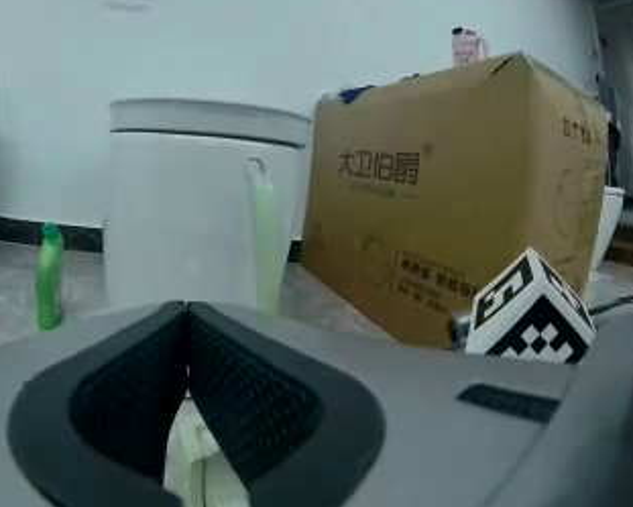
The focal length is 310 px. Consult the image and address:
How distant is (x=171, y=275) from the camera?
0.37 m

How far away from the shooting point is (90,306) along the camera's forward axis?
2.079 ft

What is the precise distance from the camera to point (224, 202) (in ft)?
1.16

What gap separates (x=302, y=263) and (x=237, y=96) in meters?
0.73

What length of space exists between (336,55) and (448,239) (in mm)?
883

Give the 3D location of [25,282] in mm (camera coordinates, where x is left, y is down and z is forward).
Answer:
(745, 138, 602)

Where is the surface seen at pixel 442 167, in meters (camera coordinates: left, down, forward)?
(-0.295, -0.178, 0.723)

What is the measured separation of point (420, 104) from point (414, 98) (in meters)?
0.03

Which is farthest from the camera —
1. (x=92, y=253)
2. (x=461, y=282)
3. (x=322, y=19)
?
(x=322, y=19)

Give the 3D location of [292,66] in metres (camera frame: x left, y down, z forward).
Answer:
(0.050, -0.709, 1.067)

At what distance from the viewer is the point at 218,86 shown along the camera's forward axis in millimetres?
954

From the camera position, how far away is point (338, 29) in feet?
3.67

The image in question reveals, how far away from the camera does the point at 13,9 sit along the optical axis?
467mm

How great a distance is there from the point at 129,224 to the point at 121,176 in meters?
0.07

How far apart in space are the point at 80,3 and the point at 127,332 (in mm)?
1225

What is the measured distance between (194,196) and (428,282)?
0.62 meters

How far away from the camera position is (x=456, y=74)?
64.7 cm

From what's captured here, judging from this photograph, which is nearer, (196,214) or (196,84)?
(196,214)

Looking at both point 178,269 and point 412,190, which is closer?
point 178,269

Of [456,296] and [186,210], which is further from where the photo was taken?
[456,296]

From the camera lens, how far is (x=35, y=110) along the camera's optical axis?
65.5cm

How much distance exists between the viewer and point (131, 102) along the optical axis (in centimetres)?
30.1

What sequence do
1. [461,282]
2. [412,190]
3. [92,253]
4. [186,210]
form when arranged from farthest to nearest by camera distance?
[92,253] > [412,190] > [461,282] > [186,210]
